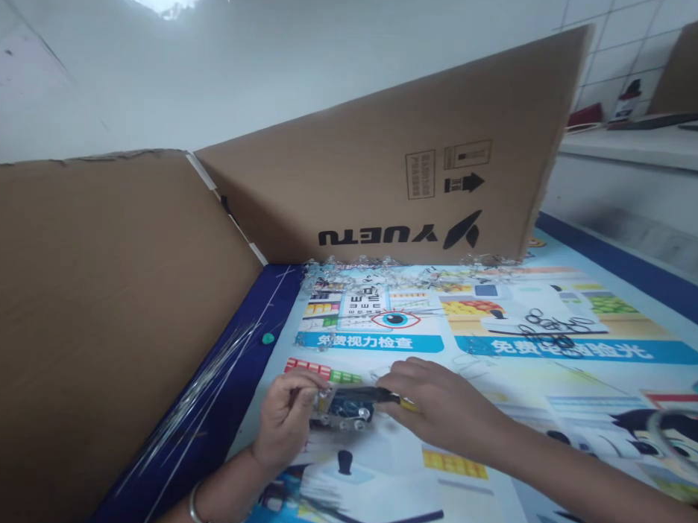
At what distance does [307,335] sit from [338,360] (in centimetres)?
8.7

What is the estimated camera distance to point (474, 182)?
457mm

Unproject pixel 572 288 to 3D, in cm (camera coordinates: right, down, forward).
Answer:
(38.2, 6.1, 49.1)

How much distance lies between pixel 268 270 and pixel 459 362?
1.832 ft

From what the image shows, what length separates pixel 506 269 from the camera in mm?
543

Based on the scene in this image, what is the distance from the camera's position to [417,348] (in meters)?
0.408

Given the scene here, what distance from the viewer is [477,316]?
1.482ft

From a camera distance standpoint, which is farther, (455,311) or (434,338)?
(455,311)

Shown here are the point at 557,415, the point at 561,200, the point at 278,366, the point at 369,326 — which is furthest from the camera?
the point at 561,200

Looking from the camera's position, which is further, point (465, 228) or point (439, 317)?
point (465, 228)

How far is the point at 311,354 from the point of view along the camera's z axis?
1.354 ft

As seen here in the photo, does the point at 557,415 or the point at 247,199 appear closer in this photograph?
the point at 557,415

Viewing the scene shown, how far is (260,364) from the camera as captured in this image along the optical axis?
42.1 centimetres

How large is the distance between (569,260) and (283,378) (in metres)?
0.624

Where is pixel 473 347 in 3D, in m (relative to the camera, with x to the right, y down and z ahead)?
(0.182, 0.172, 0.399)

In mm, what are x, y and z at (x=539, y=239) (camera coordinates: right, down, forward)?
(446, -73, 655)

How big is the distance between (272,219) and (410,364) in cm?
51.0

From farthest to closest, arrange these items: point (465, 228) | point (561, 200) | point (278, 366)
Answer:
point (561, 200)
point (465, 228)
point (278, 366)

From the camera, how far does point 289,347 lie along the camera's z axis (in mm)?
430

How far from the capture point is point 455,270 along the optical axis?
53.5 cm

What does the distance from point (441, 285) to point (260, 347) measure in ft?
1.326

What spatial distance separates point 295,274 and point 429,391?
514 mm

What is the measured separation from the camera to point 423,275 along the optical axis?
53.6 cm
